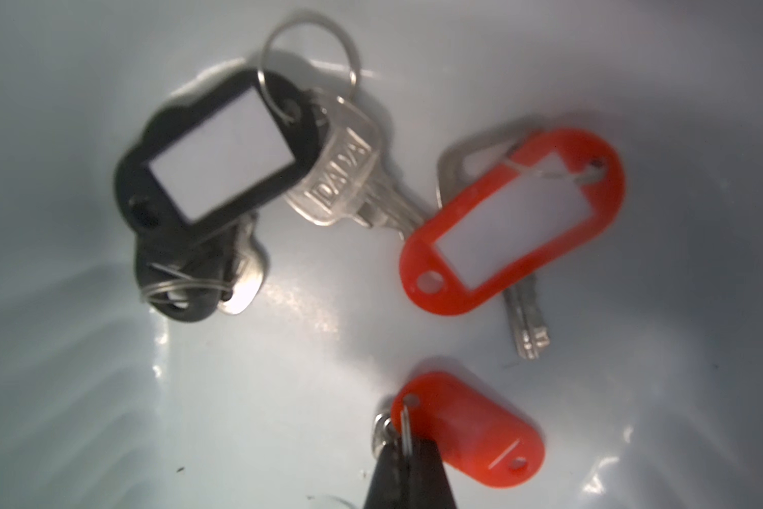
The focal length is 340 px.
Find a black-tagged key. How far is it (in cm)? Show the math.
Pixel: (216, 157)
Edges: (122, 215), (306, 97)
Apparent span = sqrt((306 - 122)**2 + (215 - 97)**2) = 219 px
Actual span ~ 4.3 cm
Distance = focal length * actual span / apparent span = 340 * 4.3 / 219 = 6.7 cm
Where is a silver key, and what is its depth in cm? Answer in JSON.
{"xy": [348, 187], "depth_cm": 7.3}
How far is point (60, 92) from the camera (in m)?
0.065
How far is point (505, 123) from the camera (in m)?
0.068
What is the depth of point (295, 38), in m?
0.066
